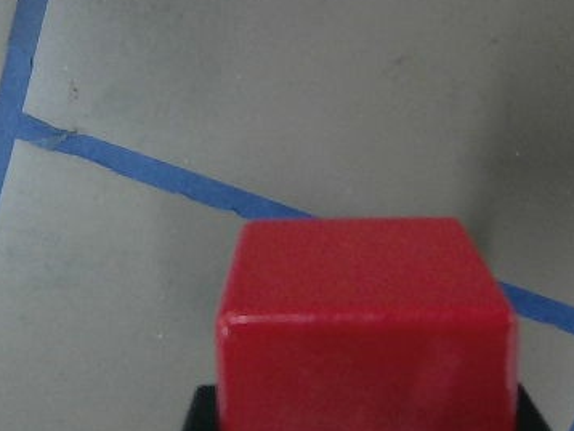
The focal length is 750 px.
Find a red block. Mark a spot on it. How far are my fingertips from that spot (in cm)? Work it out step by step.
Where the fingertips would meet: at (356, 423), depth: about 16.0 cm
Red block: at (367, 330), depth: about 12.1 cm
Ahead = object depth - fingertip depth = 12.1 - 16.0 = -3.9 cm
Right of the fingertips: about -0.1 cm
Down from the fingertips: about -2.9 cm
Distance = sqrt(ahead^2 + right^2 + down^2) = sqrt((-3.9)^2 + (-0.1)^2 + (-2.9)^2) = 4.9 cm
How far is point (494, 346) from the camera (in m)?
0.121
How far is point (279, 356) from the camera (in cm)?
12.2
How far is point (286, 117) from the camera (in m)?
0.256
